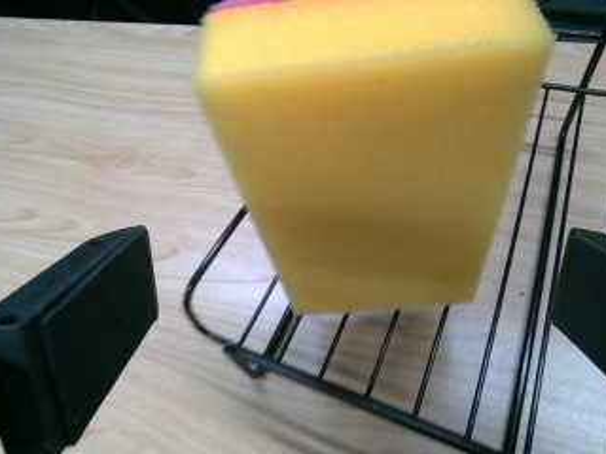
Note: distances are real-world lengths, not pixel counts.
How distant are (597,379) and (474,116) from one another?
142mm

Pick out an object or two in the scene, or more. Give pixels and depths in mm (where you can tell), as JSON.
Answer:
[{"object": "wire basket", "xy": [572, 190]}, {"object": "yellow sponge", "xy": [374, 150], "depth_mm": 92}]

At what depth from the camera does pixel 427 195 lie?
10.3 centimetres

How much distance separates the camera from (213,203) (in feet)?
0.856

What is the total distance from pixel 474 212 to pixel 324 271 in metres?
0.049

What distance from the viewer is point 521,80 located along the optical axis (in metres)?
0.076

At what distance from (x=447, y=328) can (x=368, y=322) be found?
1.44 inches

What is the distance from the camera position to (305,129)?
87mm

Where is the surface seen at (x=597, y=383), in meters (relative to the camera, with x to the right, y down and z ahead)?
(0.118, 0.063, 0.160)

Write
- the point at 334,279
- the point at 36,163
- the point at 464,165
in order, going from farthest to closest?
1. the point at 36,163
2. the point at 334,279
3. the point at 464,165

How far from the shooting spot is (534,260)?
197 mm

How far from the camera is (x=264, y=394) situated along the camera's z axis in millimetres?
185

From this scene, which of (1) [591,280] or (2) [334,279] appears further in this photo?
(2) [334,279]

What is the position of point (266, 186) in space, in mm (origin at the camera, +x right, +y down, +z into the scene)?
(-9, -10, 101)

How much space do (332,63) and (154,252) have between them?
0.198 metres

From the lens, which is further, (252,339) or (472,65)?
(252,339)

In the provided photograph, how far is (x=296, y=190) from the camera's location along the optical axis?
0.102 metres

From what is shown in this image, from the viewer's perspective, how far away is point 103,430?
0.626 feet
